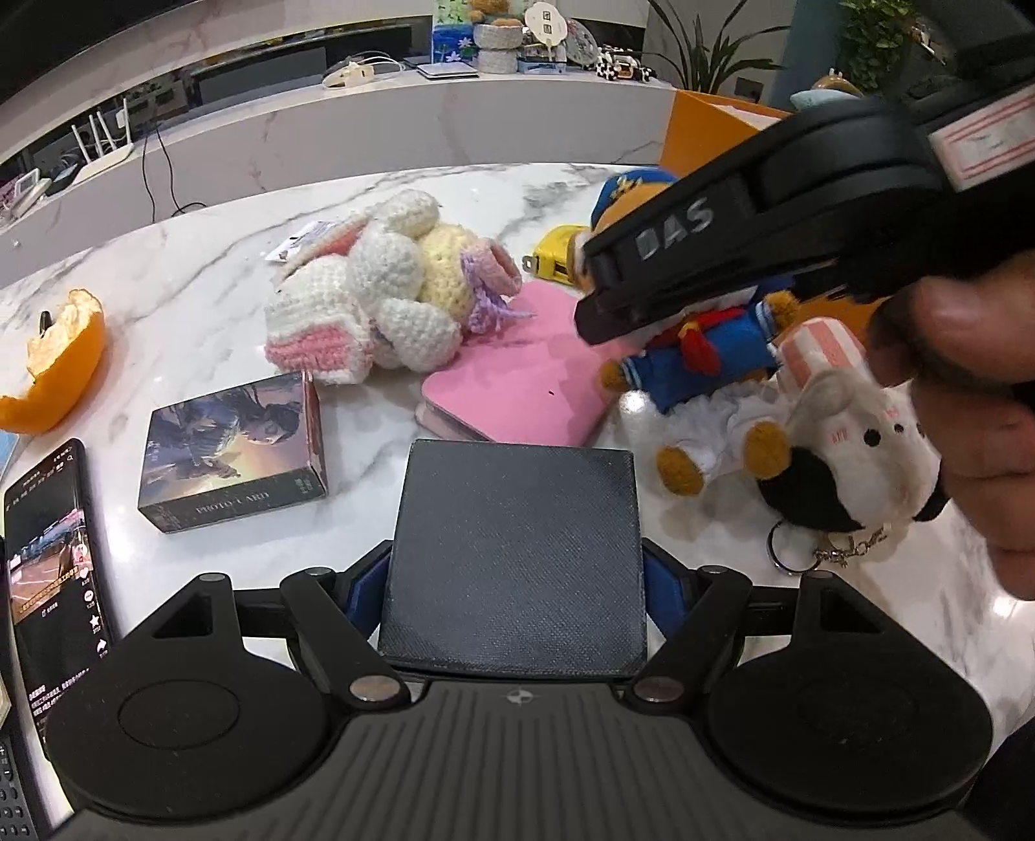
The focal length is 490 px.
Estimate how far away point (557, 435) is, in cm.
21.3
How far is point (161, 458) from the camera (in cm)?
17.7
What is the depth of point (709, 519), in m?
0.203
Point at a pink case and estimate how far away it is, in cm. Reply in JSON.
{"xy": [522, 383], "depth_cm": 22.5}
